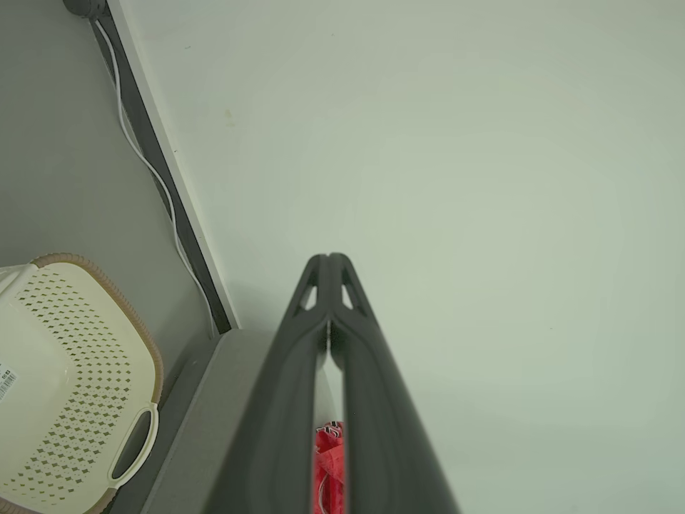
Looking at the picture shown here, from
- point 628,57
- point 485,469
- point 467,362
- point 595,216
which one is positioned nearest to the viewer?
point 628,57

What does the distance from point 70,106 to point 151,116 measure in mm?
121

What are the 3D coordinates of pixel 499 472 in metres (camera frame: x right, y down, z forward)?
(0.509, 0.702, 1.174)

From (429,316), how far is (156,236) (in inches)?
23.08

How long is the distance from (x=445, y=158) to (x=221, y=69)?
0.377 metres

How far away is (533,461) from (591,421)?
0.254 meters

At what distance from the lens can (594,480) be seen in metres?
1.113

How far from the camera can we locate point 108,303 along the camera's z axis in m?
0.393

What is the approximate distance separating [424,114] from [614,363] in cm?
70.8

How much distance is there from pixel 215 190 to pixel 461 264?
0.491m

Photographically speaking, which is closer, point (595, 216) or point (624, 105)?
point (624, 105)

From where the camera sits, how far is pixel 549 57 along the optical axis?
47.1cm

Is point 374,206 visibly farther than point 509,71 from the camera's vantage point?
Yes

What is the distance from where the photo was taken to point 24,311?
15.23 inches

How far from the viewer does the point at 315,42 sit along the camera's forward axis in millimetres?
481

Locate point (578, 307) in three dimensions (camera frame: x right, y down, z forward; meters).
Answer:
(0.470, 0.101, 0.730)

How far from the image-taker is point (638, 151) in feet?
1.757

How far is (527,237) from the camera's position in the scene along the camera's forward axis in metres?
0.645

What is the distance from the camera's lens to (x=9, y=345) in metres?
0.375

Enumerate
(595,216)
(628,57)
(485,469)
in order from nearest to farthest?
(628,57)
(595,216)
(485,469)

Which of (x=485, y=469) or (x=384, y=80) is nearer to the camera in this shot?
(x=384, y=80)

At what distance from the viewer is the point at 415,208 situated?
632 millimetres

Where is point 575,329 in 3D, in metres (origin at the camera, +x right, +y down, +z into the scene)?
(0.487, 0.152, 0.765)
